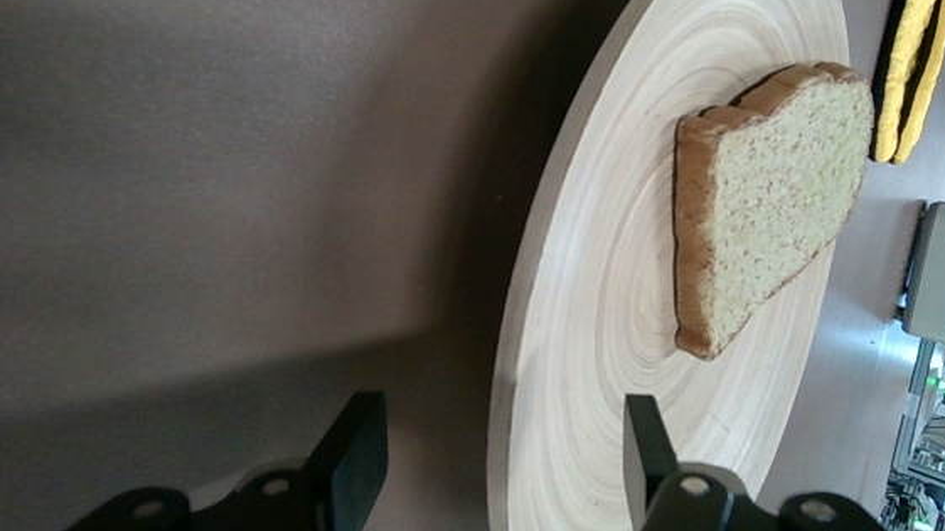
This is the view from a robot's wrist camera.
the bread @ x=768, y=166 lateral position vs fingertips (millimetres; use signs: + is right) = 112
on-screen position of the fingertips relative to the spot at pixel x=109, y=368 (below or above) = below
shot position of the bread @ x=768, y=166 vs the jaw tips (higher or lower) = higher
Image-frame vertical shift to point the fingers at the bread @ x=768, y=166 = up
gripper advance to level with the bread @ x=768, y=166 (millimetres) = 137
